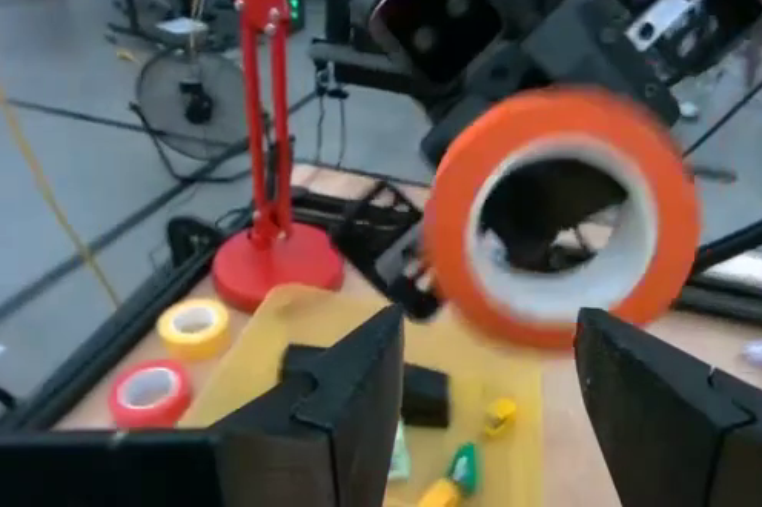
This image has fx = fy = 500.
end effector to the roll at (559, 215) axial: 51 mm
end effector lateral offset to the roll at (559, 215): 27 mm to the right
